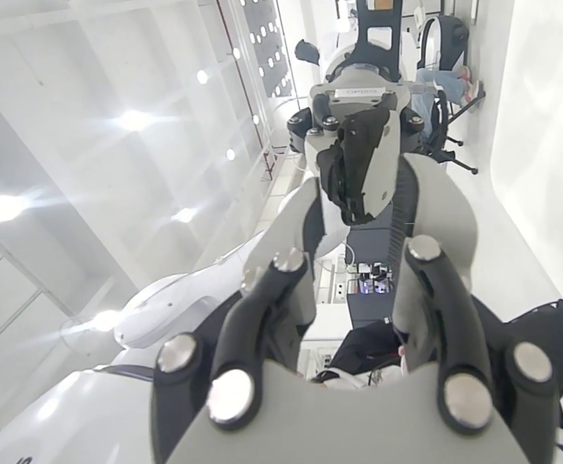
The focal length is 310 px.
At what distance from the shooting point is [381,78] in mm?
206

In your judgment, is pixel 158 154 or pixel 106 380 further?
pixel 158 154

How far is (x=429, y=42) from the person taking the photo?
89.34 inches

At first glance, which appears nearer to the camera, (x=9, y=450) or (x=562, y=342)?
(x=9, y=450)

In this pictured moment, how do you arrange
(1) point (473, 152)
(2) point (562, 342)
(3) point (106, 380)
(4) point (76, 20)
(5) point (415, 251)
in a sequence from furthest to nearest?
(4) point (76, 20), (1) point (473, 152), (2) point (562, 342), (3) point (106, 380), (5) point (415, 251)

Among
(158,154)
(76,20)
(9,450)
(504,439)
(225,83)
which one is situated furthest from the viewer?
(225,83)

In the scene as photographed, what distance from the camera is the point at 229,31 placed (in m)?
6.166

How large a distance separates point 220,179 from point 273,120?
211.1cm

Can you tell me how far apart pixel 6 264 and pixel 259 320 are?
472.7 cm

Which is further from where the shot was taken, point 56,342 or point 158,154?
point 158,154

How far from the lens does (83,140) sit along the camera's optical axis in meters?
4.254

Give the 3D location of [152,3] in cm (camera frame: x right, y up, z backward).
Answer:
(-189.7, 343.8, -464.4)

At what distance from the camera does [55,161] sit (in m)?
4.038

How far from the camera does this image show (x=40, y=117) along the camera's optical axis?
3860 mm

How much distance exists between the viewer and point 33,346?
427.7cm

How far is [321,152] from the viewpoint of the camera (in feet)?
0.534

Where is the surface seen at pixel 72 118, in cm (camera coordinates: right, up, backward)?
(-237.0, 139.2, -411.1)

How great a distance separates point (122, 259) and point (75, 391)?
4.774 meters

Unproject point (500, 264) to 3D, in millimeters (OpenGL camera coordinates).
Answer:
(1608, -250, -2055)

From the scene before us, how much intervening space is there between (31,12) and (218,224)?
3795 mm

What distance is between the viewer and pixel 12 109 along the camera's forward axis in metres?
3.657

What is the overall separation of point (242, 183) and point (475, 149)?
5107 mm

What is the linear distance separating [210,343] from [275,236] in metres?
0.034
